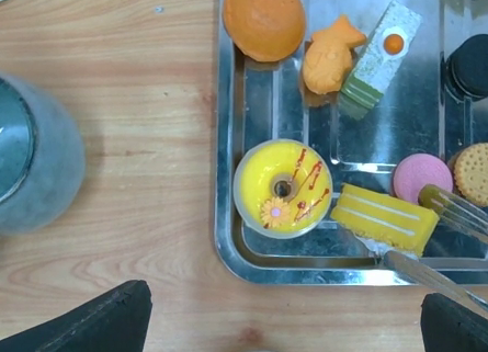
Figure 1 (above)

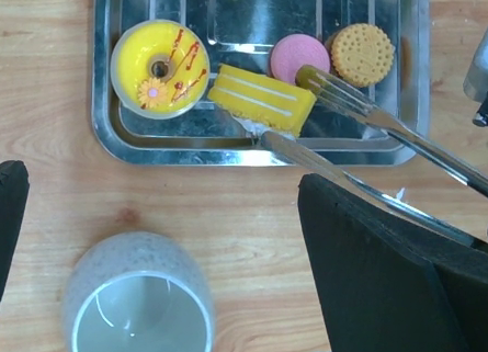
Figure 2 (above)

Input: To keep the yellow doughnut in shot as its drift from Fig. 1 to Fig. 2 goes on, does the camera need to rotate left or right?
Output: left
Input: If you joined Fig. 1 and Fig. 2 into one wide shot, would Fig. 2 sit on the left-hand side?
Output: no
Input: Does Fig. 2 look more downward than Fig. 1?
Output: yes
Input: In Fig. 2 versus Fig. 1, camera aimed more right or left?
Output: right
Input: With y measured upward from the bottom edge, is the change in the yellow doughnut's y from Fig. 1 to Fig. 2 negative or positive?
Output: positive
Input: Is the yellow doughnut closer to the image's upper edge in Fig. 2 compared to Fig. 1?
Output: yes
